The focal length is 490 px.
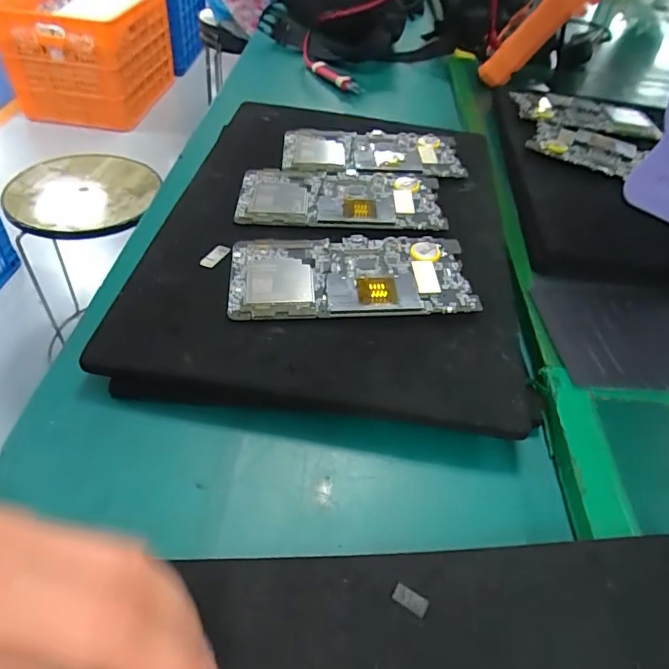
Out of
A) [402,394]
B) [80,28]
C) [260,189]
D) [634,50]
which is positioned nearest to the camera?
[402,394]

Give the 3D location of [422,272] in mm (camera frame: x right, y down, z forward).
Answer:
(58, -41, 325)

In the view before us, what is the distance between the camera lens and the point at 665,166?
0.379 meters

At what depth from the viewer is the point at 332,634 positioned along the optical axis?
0.202 metres

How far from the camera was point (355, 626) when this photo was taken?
204mm

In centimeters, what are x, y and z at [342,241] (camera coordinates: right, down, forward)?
(0.6, -6.5, 34.5)

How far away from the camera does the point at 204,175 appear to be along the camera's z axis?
41.3 centimetres

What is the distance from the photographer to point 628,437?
0.297 m

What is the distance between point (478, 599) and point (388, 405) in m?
0.100

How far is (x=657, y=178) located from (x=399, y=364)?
0.911ft

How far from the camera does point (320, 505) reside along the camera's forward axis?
0.287 metres

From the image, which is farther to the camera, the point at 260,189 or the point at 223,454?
the point at 260,189

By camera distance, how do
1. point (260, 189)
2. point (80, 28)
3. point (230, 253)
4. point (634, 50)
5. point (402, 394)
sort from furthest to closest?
point (80, 28)
point (634, 50)
point (260, 189)
point (230, 253)
point (402, 394)

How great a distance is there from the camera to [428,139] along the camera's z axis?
0.445 m

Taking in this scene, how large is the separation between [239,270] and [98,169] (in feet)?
2.918

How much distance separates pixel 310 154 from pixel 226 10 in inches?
55.45

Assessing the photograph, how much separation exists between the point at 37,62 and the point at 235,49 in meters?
0.921

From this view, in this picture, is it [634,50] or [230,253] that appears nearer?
[230,253]

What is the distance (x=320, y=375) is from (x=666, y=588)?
0.598 feet

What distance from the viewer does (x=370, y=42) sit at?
0.684 meters

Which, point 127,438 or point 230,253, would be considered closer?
point 127,438

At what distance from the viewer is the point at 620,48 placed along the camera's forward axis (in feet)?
3.724

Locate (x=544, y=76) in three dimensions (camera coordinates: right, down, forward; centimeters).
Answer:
(29.1, -35.8, 68.3)
